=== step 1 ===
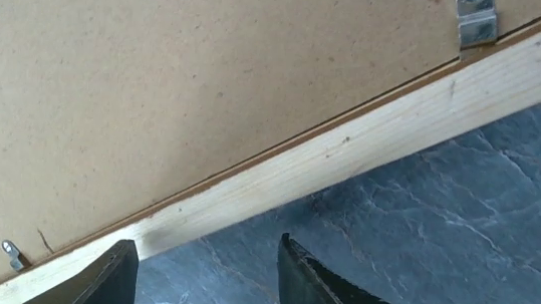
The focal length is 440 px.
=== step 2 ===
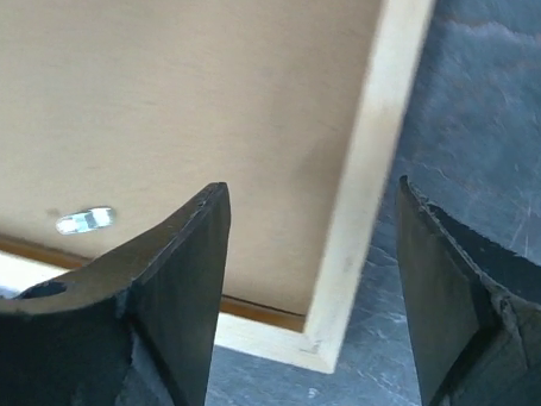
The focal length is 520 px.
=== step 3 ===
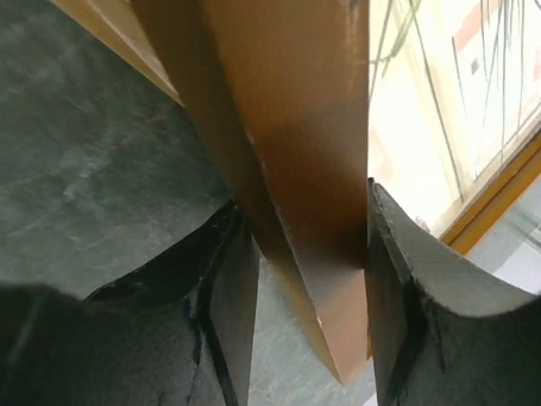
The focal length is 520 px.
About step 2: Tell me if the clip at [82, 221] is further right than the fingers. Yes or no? No.
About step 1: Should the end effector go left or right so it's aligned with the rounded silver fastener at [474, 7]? Confirmed: right.
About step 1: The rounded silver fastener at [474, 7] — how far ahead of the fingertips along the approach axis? 2.3 centimeters.
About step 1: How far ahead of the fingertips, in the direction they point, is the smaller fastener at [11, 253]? 3.3 centimeters.
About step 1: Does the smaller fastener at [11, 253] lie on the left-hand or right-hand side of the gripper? From what I can see, left.
